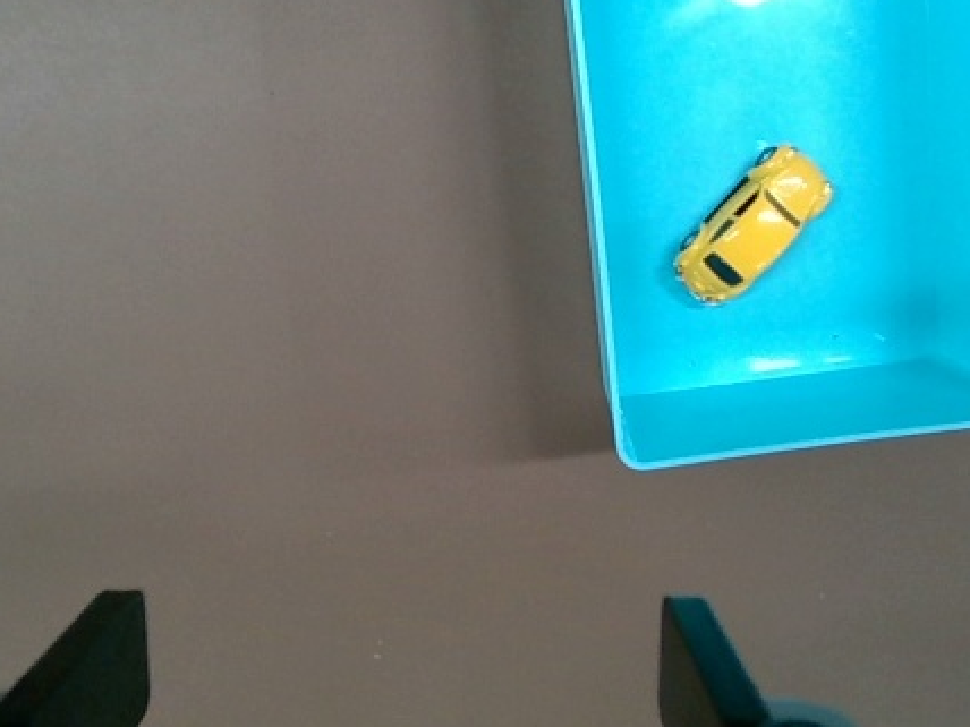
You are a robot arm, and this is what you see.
### What planar nudge makes the fingers point straight at the tiny bright yellow beetle car at (785, 191) in meters?
Right by 0.203 m / up by 0.081 m.

### how far in front of the tool tip is the tiny bright yellow beetle car at (785, 191), along the approach
[meters]
0.370 m.

